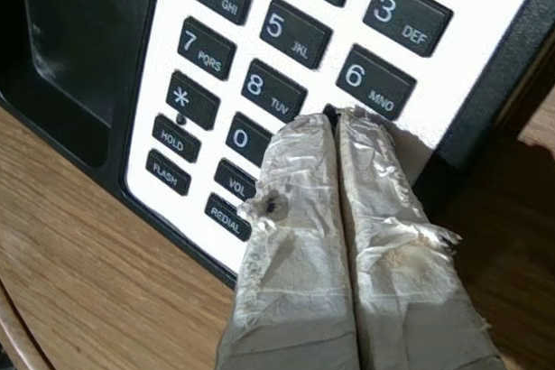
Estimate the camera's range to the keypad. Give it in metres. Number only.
0.122

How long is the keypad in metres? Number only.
0.015

